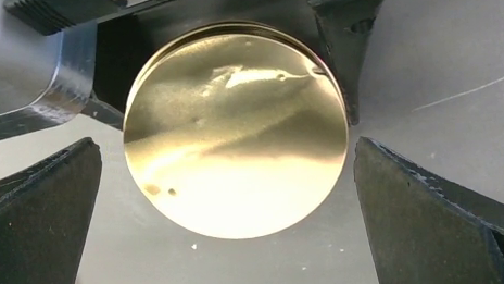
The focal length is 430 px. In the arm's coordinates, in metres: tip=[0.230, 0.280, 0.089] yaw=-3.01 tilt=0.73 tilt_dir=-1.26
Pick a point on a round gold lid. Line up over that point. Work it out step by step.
Round gold lid: at (236, 128)
Spot straight below the gripper: (230, 143)
Gap right in the image ≈ 0.002 m
Gap up in the image ≈ 0.005 m
Image right, in the arm's axes = (cos(yaw), sin(yaw)) = (cos(-3.01), sin(-3.01)) = (-0.991, -0.131)
Image up, in the arm's axes = (-sin(yaw), cos(yaw)) = (0.131, -0.991)
Move = gap right × image right + gap up × image up = 0.002 × (-0.991, -0.131) + 0.005 × (0.131, -0.991) = (-0.001, -0.005) m
New position = tip + move = (0.230, 0.280) + (-0.001, -0.005) = (0.229, 0.275) m
Length of the move = √((-0.001)² + (-0.005)²) = 0.005 m
Lined up before moving (within 0.02 m)? 0.005 < 0.02, so yes
